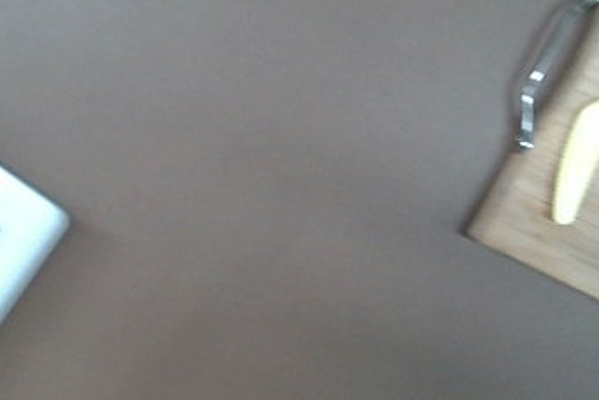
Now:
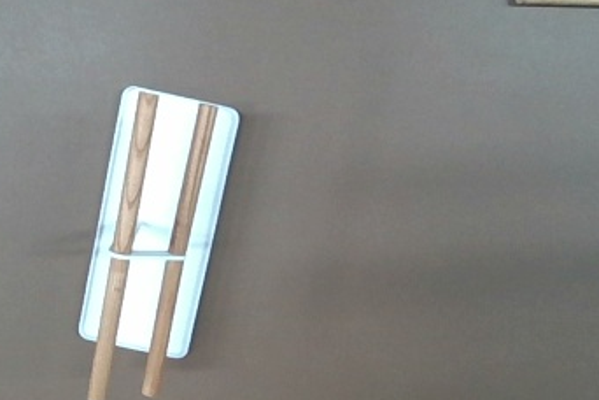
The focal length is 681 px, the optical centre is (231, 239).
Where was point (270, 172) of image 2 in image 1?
[78, 302]
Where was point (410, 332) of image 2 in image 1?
out of view
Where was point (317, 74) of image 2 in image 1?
[187, 211]
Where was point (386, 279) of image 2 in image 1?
out of view
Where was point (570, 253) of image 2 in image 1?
out of view
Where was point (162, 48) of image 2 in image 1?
out of view
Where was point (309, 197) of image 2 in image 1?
[115, 352]
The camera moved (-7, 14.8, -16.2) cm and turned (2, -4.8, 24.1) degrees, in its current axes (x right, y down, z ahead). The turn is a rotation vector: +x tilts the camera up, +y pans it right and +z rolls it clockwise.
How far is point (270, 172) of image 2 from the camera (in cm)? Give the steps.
Match in image 1: (78, 302)
Lens distortion: small
Without the rotation = (78, 302) rotated by (-2, 4.8, -24.1) degrees = (178, 369)
Parallax in y = 369 - 172 = 197 px
Pixels from centre = 369 - 239 = 130 px
Depth = (focal length × move down - pixels from centre × move ahead) / parallax = (681 × 14.8 - 130 × (-16.2)) / 197 = (10078.8 - (-2106)) / 197 = 12184.8 / 197 = 61.9 cm
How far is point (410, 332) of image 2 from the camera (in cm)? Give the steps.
Match in image 1: out of view, so can't triangulate
Estimated depth ≈ 65.1 cm
